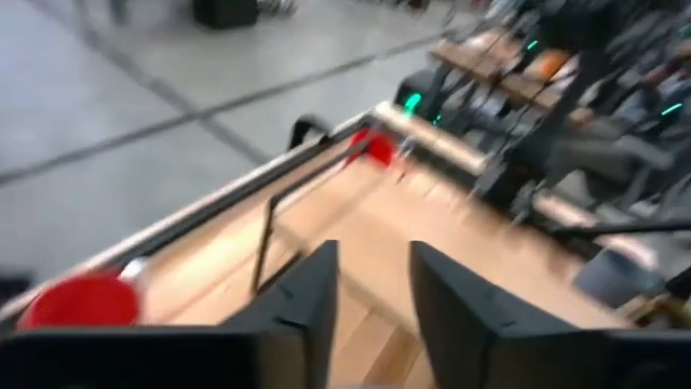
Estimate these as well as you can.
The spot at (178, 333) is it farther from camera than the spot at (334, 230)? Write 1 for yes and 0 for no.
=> 0
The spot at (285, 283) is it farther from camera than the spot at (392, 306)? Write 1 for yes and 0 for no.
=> 0
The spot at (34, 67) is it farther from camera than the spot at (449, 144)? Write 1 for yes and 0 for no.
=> 1
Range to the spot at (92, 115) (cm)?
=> 202.0 cm.
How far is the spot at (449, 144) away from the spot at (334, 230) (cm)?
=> 62.1 cm.
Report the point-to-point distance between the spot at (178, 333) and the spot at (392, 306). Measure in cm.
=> 32.8 cm.
